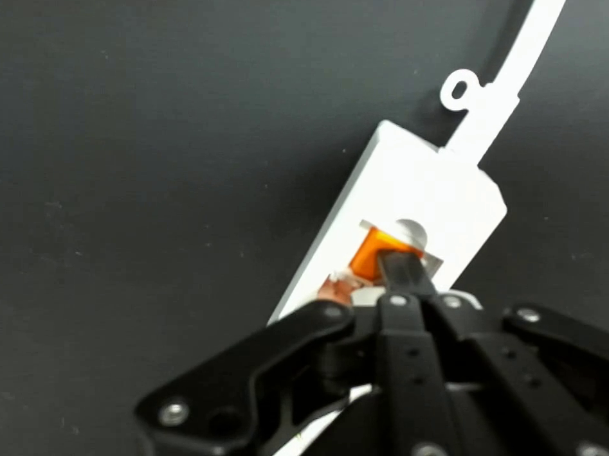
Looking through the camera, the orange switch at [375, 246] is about 16.8cm away.
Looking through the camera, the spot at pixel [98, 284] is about 24.5cm away.
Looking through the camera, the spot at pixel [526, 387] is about 8.6cm away.
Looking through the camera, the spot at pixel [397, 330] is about 10.7cm away.
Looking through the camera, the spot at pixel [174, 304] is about 24.2cm away.
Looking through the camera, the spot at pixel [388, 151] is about 15.3cm away.
